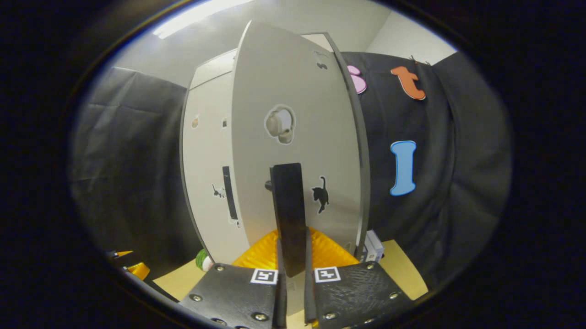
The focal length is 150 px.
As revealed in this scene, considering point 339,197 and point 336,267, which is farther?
point 339,197

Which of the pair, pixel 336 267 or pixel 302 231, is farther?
pixel 302 231

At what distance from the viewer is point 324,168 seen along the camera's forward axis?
0.149 meters

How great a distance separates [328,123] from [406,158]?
0.272 metres

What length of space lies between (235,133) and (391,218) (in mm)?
417

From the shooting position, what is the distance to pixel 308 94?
0.142 meters

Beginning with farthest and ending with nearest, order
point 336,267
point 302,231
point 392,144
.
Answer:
1. point 392,144
2. point 302,231
3. point 336,267

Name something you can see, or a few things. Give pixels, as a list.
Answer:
- small box (372, 245)

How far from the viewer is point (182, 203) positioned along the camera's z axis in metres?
0.319

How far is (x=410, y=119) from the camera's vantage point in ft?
0.849

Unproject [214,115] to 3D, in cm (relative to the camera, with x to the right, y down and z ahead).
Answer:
(-9.0, -6.7, 13.8)

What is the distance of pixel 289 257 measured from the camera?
116 mm

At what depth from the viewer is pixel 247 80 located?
0.405 ft

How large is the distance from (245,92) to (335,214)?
17.8cm

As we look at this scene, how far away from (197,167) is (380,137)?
1.189 ft

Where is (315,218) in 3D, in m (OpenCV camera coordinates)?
(0.023, 0.061, 0.149)

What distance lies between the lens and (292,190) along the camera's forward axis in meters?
0.121

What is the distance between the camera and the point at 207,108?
0.141 meters
